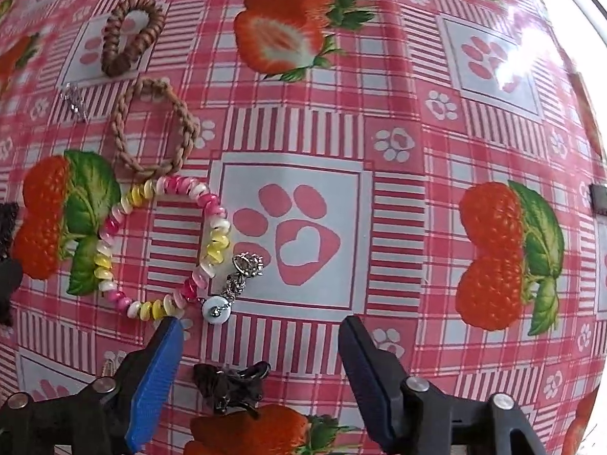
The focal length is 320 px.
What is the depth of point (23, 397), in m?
0.060
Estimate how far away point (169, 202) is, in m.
0.148
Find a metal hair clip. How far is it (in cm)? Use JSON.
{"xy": [249, 265], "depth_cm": 13.7}
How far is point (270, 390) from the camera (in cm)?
13.3
